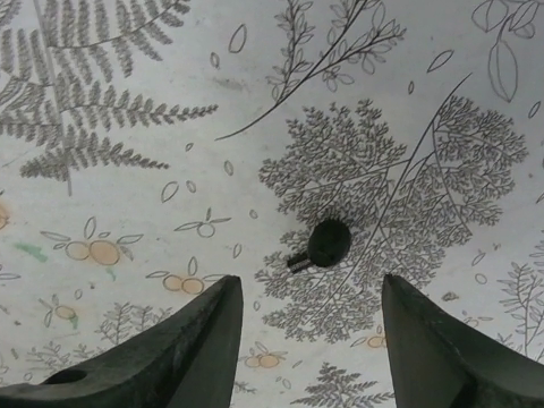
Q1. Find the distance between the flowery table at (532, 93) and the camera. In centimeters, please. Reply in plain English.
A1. In this image, the depth of the flowery table at (532, 93) is roughly 14.8 cm.

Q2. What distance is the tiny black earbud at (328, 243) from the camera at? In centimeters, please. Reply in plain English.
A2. From the lens, the tiny black earbud at (328, 243) is about 17.6 cm away.

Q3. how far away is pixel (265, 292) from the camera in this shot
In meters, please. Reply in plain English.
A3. The estimated depth of pixel (265, 292) from the camera is 0.206 m.

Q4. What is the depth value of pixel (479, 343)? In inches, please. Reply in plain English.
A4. The range from the camera to pixel (479, 343) is 3.4 in.

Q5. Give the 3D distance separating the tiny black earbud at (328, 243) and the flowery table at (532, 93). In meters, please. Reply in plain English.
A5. The Euclidean distance from the tiny black earbud at (328, 243) to the flowery table at (532, 93) measures 0.083 m.

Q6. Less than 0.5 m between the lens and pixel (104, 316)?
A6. yes

